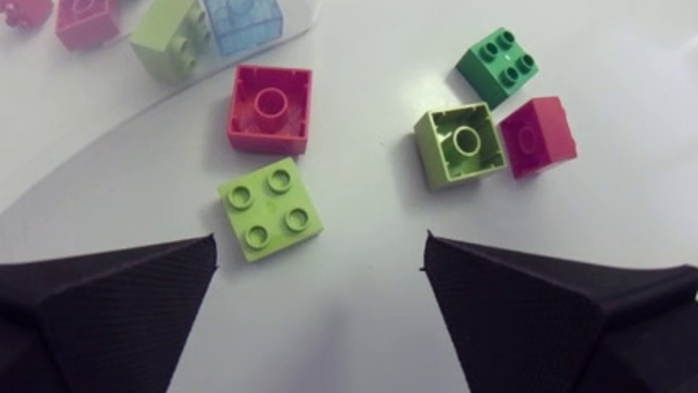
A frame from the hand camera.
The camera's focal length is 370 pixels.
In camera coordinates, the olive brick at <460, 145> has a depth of 16.1cm.
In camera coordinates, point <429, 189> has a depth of 16.8cm.
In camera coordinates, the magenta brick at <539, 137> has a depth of 15.2cm.
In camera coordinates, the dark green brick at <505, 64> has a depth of 16.7cm.
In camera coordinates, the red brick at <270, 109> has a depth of 15.0cm.
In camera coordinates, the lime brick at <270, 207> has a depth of 13.6cm.
